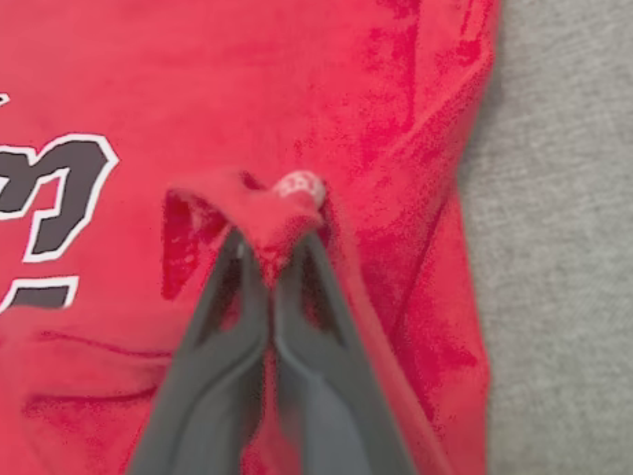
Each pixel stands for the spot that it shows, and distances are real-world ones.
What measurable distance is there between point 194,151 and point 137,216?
23 millimetres

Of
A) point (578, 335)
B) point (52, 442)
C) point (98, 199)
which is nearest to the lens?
point (578, 335)

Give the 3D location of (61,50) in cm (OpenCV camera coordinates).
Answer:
(-9.8, -7.2, 25.1)

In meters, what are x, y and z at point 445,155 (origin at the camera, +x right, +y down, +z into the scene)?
(0.027, -0.017, 0.141)

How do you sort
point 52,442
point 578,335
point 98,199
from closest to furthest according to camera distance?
1. point 578,335
2. point 52,442
3. point 98,199

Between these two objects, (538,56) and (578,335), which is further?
(538,56)

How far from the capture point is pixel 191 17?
22.0 centimetres

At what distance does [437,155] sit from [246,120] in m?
0.061

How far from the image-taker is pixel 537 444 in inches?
4.64

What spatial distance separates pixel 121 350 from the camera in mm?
150

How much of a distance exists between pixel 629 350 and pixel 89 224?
136 millimetres

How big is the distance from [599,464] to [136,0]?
211mm

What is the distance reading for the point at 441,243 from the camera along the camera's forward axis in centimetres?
13.8

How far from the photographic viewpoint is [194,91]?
0.198m

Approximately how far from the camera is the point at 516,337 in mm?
127

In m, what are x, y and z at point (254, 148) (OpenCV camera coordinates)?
(-0.016, -0.023, 0.173)

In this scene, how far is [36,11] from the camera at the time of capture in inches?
11.11

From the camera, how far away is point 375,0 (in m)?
0.164

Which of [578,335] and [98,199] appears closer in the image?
[578,335]

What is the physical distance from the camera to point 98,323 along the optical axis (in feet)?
0.524

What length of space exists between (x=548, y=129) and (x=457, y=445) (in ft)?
0.225

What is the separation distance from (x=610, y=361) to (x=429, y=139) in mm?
54
